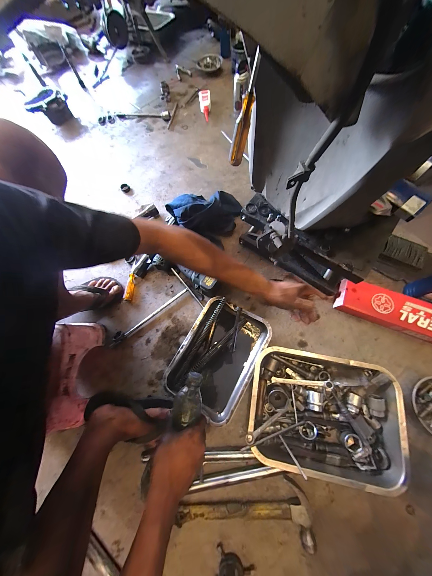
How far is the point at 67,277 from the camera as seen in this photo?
27.46 inches

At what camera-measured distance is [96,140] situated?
38.89 inches

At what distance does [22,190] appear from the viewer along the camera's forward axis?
0.195 meters

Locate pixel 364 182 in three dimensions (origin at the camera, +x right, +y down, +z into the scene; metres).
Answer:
(0.240, -0.170, 0.299)

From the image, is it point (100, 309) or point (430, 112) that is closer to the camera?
point (430, 112)

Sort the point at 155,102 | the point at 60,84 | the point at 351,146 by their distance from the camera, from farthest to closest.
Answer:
the point at 60,84
the point at 155,102
the point at 351,146

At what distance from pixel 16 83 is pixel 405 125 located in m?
2.354

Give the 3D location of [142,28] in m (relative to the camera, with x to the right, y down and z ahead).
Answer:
(-0.429, -1.519, 1.087)

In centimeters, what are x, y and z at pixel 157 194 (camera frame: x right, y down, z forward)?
(-25.8, -41.2, 81.5)

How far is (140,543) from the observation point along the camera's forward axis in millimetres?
215

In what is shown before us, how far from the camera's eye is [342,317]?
1.918 feet

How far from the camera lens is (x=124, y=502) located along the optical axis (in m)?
0.475

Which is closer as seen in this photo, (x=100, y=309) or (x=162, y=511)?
(x=162, y=511)

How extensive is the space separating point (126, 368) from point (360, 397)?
0.668 m

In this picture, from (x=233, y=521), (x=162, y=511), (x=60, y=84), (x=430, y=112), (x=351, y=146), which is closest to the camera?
(x=430, y=112)

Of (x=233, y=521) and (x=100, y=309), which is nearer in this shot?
(x=233, y=521)

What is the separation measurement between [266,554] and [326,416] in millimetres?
332

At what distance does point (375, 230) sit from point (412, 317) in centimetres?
28.6

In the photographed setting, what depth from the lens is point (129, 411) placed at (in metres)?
0.481

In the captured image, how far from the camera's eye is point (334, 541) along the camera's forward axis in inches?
17.00

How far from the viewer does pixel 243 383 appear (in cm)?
49.4

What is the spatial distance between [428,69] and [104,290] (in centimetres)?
76.1

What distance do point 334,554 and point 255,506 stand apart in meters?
0.201
